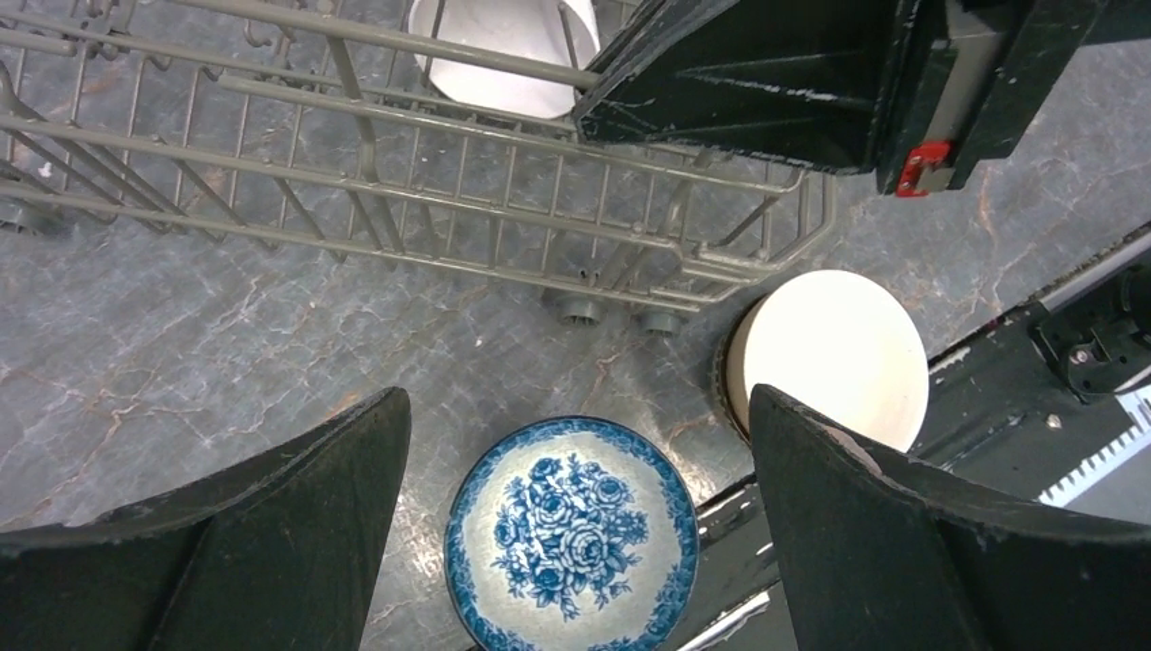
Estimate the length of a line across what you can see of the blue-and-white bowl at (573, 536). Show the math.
Real size ≈ 11.8 cm
Edge pixels: (445, 533), (696, 533)
Apparent size = 696 − 445 = 251 px
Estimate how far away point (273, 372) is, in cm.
35.7
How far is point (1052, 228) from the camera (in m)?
0.464
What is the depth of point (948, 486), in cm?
8.4
